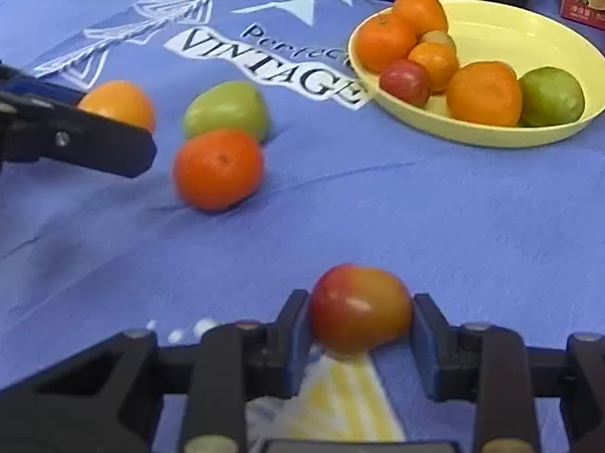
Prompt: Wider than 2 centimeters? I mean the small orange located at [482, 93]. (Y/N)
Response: Y

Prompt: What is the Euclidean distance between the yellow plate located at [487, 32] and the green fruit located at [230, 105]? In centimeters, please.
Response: Looks like 24 centimeters.

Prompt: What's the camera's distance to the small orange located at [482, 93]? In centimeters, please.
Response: Depth: 27 centimeters.

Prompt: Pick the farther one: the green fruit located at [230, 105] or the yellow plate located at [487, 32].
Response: The yellow plate, by depth.

